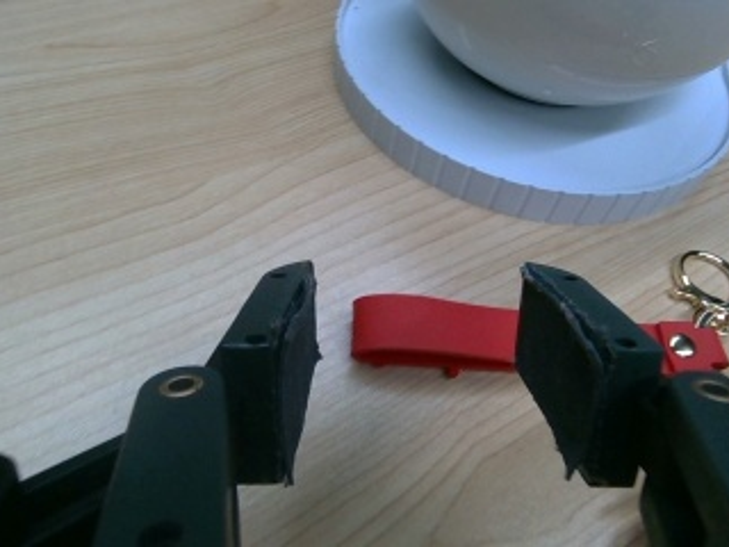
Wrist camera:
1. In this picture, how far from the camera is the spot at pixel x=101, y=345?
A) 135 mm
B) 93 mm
A)
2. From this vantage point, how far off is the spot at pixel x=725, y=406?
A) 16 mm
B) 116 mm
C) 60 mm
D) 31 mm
C)
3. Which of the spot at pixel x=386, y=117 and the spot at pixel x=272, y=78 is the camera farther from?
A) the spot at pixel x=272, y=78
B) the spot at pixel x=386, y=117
A)
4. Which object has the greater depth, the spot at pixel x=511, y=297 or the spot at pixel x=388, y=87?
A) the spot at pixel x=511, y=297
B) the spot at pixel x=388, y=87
B)
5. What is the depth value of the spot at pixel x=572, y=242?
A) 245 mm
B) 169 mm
B)
